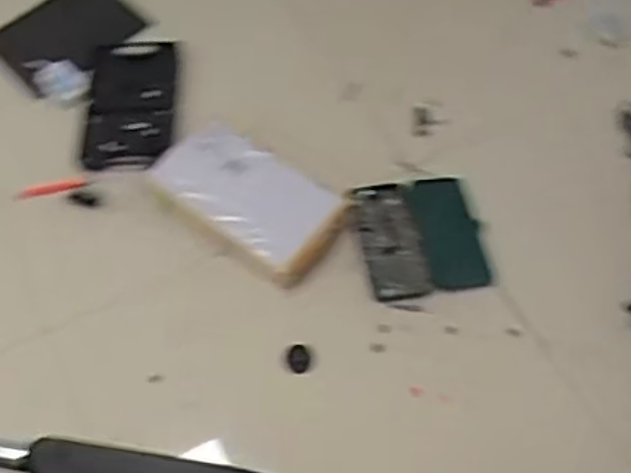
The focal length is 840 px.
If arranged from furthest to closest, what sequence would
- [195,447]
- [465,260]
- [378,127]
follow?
[378,127], [465,260], [195,447]

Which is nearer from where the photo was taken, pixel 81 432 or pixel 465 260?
pixel 81 432

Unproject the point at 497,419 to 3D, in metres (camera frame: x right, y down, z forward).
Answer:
(0.323, 0.326, 1.542)

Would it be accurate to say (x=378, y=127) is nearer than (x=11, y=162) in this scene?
No

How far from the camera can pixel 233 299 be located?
1.553m

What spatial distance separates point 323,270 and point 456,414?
1.148ft

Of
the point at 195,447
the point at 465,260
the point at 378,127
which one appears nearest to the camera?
the point at 195,447

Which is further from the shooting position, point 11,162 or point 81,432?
point 11,162

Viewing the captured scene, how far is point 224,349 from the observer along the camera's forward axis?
152.7 cm

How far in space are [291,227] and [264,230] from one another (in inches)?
1.99

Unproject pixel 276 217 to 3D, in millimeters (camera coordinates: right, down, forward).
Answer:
(-76, -37, 1594)

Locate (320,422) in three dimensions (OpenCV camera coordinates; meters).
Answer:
(0.007, 0.329, 1.508)

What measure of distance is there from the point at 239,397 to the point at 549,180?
2.571 ft

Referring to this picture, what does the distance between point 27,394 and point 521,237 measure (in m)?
0.982

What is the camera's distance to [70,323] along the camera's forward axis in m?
1.538

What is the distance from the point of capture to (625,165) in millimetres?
1747

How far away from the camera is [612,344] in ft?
5.117

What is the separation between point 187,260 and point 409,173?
487mm

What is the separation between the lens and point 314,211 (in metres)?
1.619

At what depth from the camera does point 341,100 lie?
1.901m

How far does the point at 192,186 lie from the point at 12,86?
1.597ft

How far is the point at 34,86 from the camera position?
175.3cm

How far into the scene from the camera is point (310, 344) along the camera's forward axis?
1540mm
